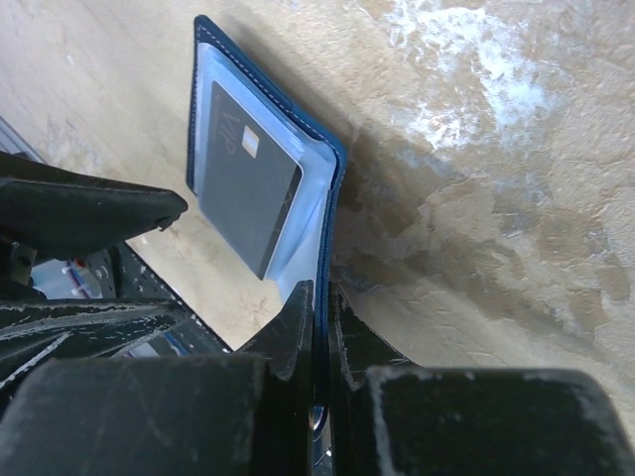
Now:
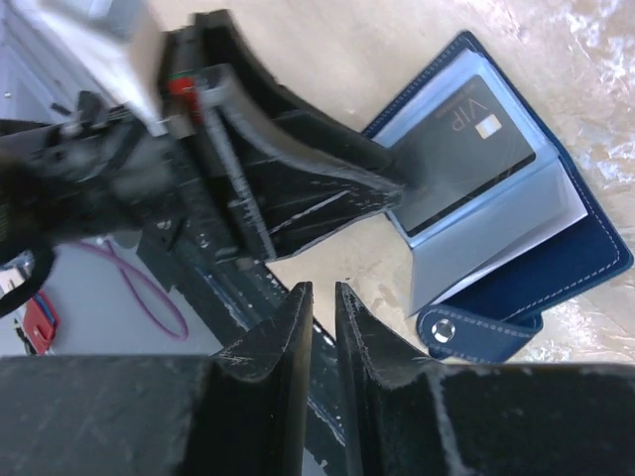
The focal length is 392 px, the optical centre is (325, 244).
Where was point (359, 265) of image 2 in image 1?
[252, 303]
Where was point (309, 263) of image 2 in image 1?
[215, 302]
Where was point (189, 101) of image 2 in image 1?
out of view
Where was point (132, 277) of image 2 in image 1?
hidden
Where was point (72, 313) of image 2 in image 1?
hidden
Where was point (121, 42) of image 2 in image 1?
out of view
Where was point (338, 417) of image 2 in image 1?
hidden
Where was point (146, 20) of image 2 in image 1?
out of view
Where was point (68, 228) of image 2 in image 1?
moved
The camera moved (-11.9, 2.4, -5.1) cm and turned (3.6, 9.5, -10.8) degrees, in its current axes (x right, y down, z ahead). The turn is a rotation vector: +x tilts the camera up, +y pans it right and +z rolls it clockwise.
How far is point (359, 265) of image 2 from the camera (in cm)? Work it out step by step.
Same point in image 1: (252, 303)
Lens distortion: small
With the camera's turn undone = (252, 303) rotated by (-3.6, -9.5, 10.8) degrees = (168, 310)
Parallax in x = 168 − 359 = -191 px
Pixels from centre = 168 − 325 = -157 px
Depth = (focal length × move right − pixels from centre × move ahead) / parallax = (392 × (-11.9) − (-157) × (-5.1)) / (-191) = (-4664.8 − 800.7) / (-191) = -5465.5 / (-191) = 28.6 cm
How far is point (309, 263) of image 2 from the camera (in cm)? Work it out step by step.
Same point in image 1: (215, 302)
Lens distortion: small
With the camera's turn undone = (215, 302) rotated by (-3.6, -9.5, 10.8) degrees = (127, 302)
Parallax in x = 127 − 309 = -182 px
Pixels from centre = 127 − 325 = -198 px
Depth = (focal length × move right − pixels from centre × move ahead) / parallax = (392 × (-11.9) − (-198) × (-5.1)) / (-182) = (-4664.8 − 1009.8) / (-182) = -5674.6 / (-182) = 31.2 cm
